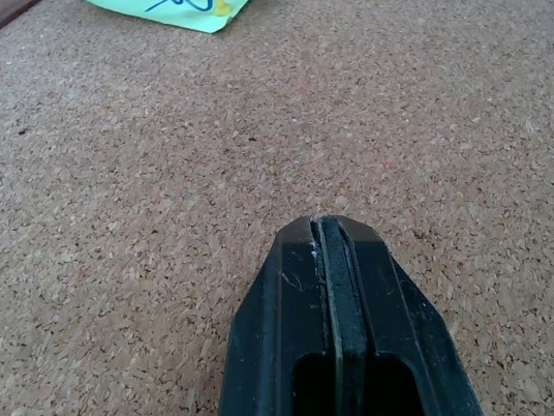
- For this image, determine the depth of the point at (364, 175). Round it.
- 12 cm
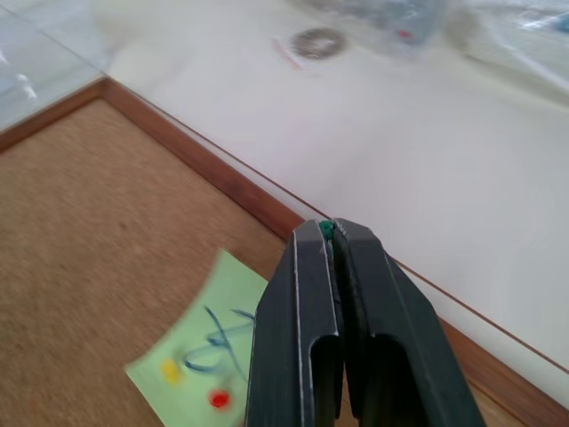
- For this image, determine the depth of the green pushpin seen at (326, 229). Round it.
- 9 cm
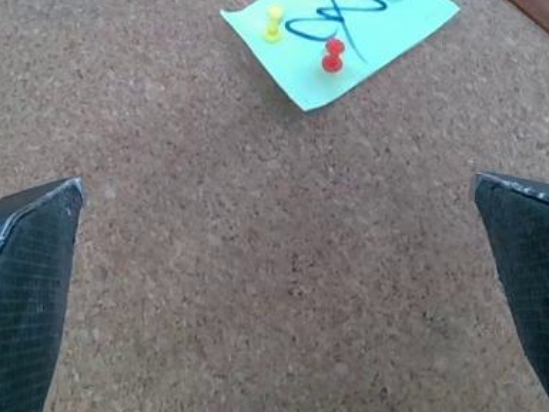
- For this image, determine the depth of the point at (203, 288). Round it.
- 18 cm
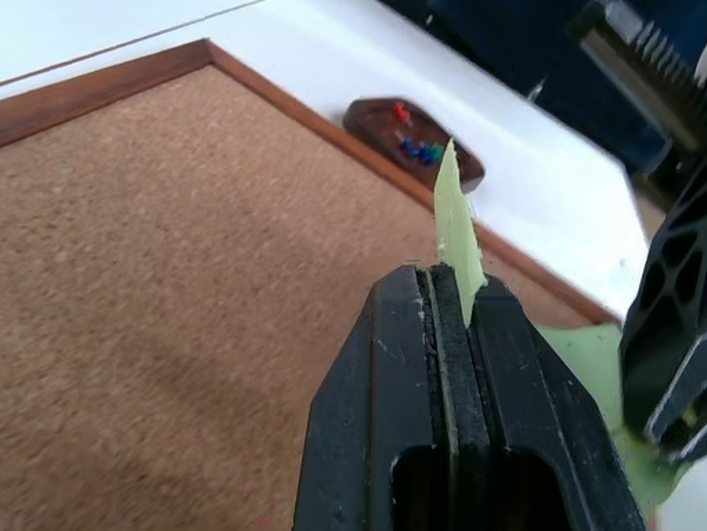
- For this image, determine the depth of the point at (347, 291). Round it.
- 23 cm
